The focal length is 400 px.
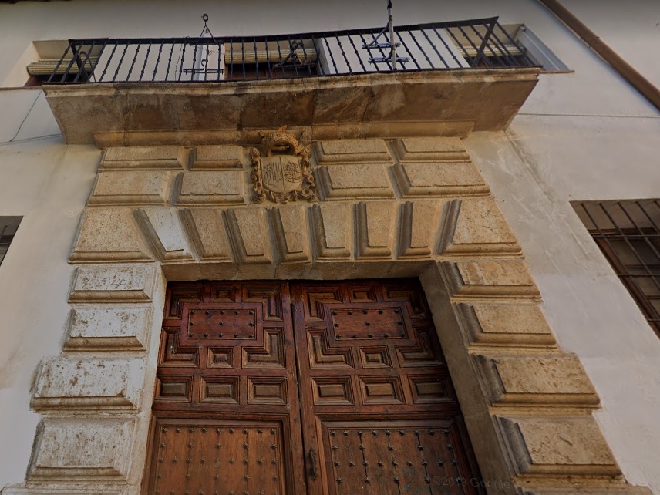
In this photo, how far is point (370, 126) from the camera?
328cm

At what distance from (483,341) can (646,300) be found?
1.28 metres

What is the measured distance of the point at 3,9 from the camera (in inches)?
191

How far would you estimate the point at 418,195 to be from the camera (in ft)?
9.62

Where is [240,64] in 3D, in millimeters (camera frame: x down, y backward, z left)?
(-2130, -4636, 1037)

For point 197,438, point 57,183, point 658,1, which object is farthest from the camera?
point 658,1

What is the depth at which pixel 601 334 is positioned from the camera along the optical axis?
237cm

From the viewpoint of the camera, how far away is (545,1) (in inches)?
198

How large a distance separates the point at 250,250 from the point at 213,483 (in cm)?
133

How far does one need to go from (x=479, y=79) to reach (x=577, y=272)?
5.21ft

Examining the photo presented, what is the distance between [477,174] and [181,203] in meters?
2.20

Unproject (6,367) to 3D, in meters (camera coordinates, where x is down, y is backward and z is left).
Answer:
(0.65, -2.12, 1.75)

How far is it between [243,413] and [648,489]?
201 cm

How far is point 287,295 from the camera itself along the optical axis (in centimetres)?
276

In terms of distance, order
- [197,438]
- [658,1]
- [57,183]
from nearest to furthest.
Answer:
1. [197,438]
2. [57,183]
3. [658,1]

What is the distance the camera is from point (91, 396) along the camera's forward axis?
2.02m

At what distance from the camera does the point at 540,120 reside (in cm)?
360

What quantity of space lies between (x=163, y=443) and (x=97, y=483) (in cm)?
38

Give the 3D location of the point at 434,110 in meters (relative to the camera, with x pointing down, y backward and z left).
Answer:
(-1.10, -3.26, -0.84)

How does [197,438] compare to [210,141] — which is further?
[210,141]

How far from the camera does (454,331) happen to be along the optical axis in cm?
243

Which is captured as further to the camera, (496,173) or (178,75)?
(178,75)

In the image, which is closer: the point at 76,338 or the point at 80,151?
the point at 76,338
